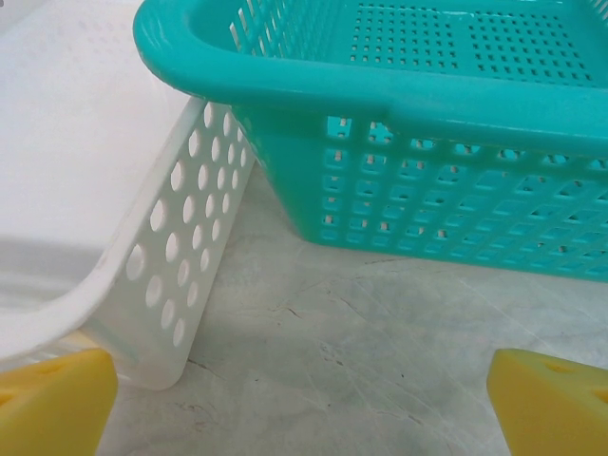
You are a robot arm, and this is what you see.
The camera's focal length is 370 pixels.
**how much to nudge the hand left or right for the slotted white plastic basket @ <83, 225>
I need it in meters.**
Maybe 0.104 m left.

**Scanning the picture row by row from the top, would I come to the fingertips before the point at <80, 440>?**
Yes.

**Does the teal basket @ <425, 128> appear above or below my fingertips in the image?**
The teal basket @ <425, 128> appears above the fingertips in the image.

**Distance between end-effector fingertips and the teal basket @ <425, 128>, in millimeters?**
That's about 63 mm.

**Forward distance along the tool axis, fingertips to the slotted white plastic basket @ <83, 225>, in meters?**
The slotted white plastic basket @ <83, 225>: 0.093 m.

